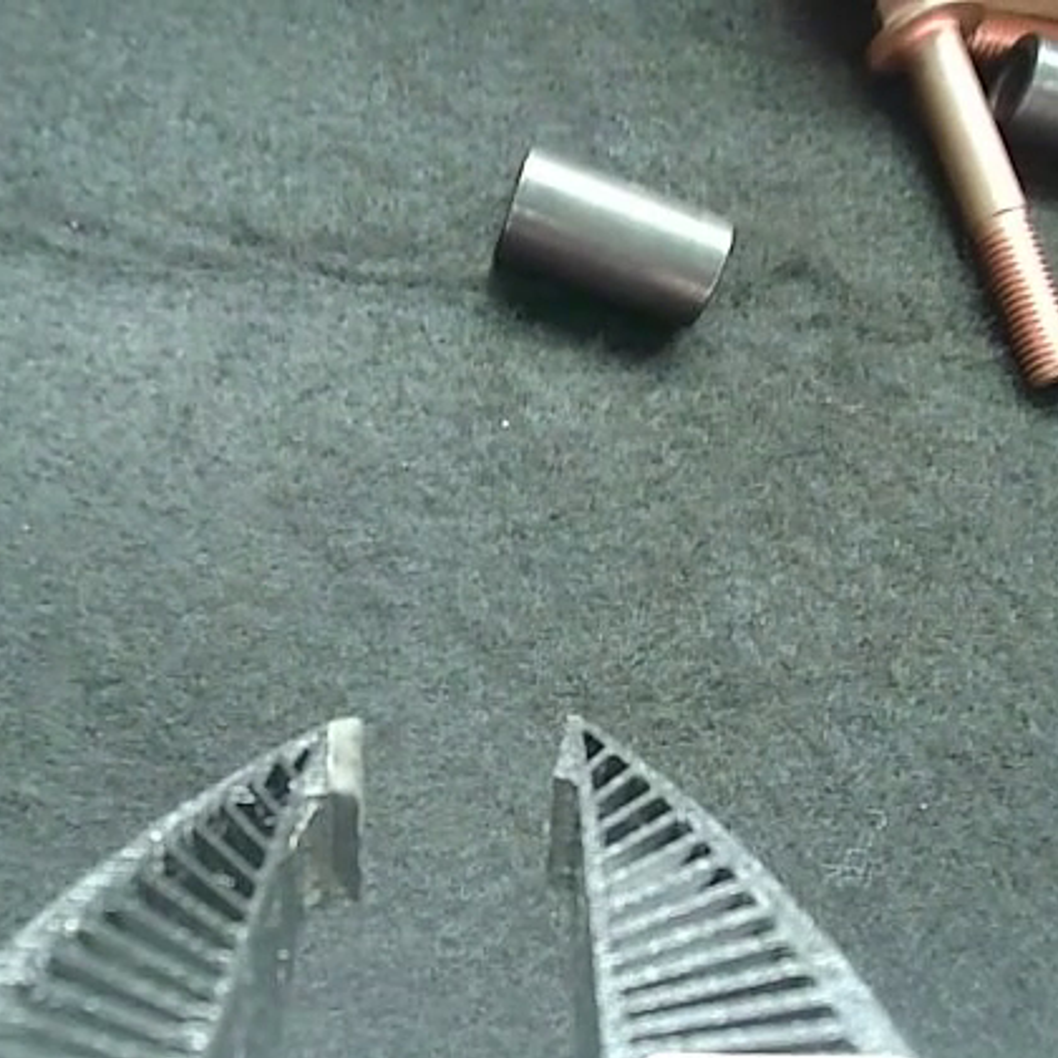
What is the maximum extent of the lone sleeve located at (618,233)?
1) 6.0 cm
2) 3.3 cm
2

